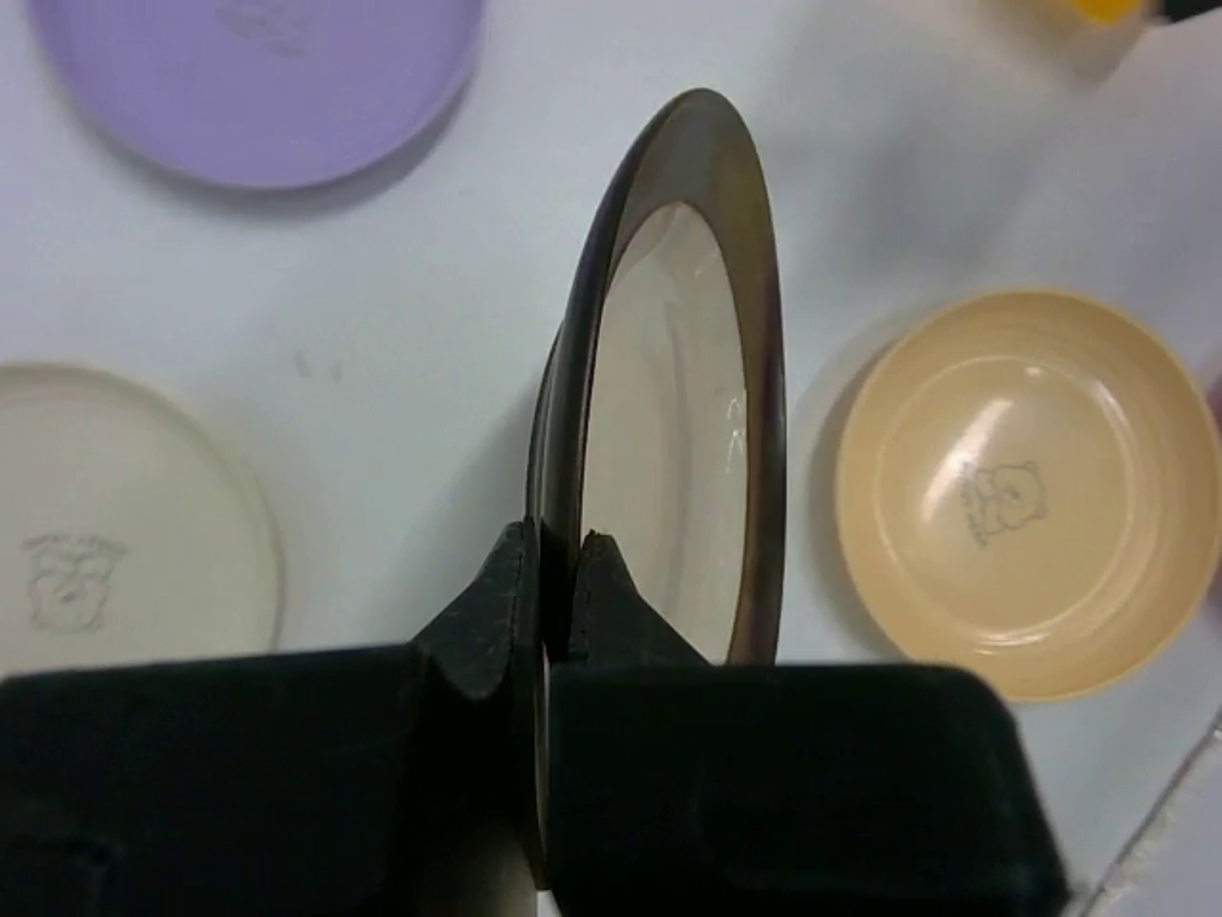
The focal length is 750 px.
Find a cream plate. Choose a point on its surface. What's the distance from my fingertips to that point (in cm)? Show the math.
Where the fingertips would meet: pixel (584, 552), depth: about 14.9 cm
Cream plate: pixel (1028, 478), depth: about 37.6 cm
Forward = object depth - fingertip depth = 37.6 - 14.9 = 22.7 cm
Right of the fingertips: about 21.4 cm
Down from the fingertips: about -0.9 cm
Total distance = sqrt(forward^2 + right^2 + down^2) = sqrt(22.7^2 + 21.4^2 + (-0.9)^2) = 31.2 cm
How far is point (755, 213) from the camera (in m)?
0.24
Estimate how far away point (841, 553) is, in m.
0.37
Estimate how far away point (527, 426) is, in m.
0.36
